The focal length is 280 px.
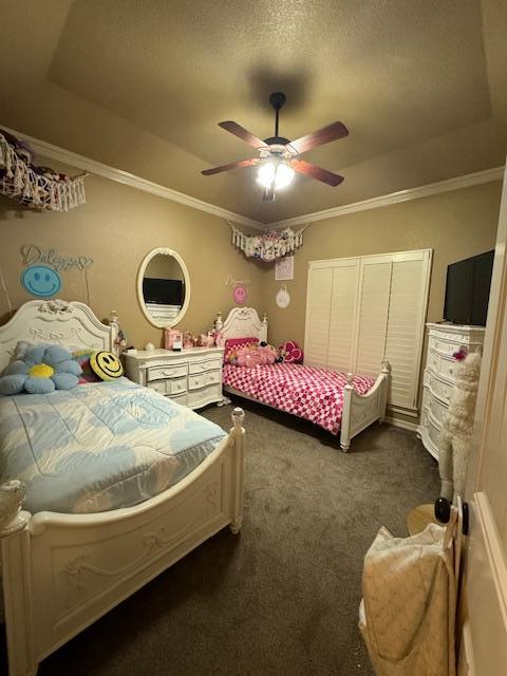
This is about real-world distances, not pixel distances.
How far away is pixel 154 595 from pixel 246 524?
0.60m

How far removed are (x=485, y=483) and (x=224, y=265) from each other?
380 cm

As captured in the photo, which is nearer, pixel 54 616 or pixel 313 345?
pixel 54 616

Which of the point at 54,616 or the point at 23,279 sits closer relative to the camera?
the point at 54,616

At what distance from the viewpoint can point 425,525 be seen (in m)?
1.19

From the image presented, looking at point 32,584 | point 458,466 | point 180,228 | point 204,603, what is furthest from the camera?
point 180,228

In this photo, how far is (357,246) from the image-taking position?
3.54 metres

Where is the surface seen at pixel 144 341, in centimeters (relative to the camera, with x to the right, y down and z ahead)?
(-130, 4, 331)

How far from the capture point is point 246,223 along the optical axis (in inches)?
168

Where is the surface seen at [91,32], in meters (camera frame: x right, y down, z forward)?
(-0.90, -1.69, 1.54)

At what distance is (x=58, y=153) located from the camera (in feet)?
8.40

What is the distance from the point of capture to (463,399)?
173 cm

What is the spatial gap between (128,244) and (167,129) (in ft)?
4.00

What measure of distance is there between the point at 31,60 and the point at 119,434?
2.33 meters

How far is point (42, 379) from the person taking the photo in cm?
213

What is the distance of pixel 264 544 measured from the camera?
159 centimetres

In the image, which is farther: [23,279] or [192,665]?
[23,279]

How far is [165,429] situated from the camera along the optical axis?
154 cm

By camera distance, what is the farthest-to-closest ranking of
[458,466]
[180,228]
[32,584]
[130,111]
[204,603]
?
1. [180,228]
2. [130,111]
3. [458,466]
4. [204,603]
5. [32,584]

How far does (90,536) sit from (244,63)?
255 centimetres

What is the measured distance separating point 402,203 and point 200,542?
12.0 feet

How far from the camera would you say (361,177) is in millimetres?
2961

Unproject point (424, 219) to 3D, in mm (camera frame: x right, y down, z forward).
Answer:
(1840, -1282, 3014)
